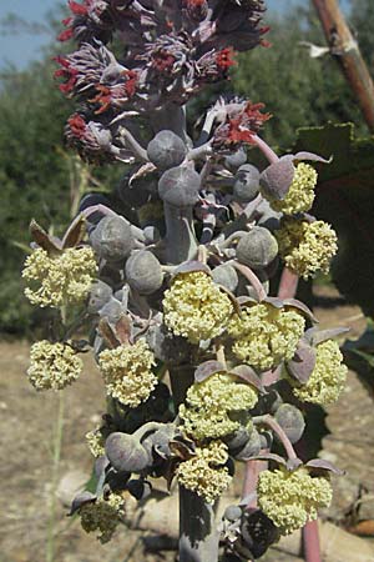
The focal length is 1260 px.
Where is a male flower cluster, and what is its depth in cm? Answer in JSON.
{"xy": [292, 497], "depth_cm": 26.2}
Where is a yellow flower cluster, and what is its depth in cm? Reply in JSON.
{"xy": [266, 335], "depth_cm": 25.5}
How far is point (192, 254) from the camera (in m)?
0.275
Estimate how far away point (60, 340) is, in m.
0.279
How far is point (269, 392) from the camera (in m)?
0.279
